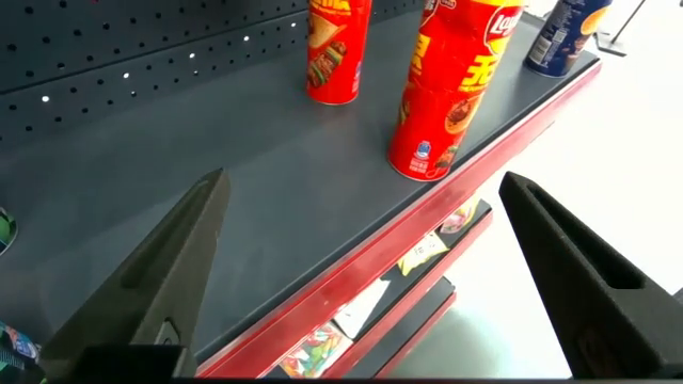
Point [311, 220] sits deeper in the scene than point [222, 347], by 2.9 inches.
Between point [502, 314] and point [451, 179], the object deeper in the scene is point [502, 314].
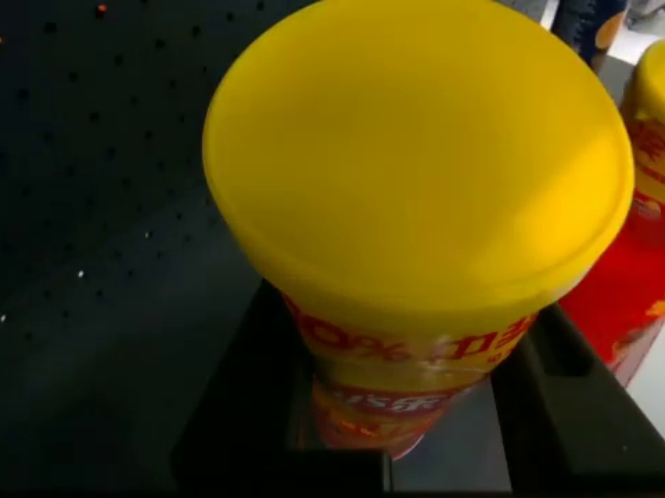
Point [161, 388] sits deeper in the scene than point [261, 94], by 9.2 inches.
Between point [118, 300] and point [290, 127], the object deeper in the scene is point [118, 300].
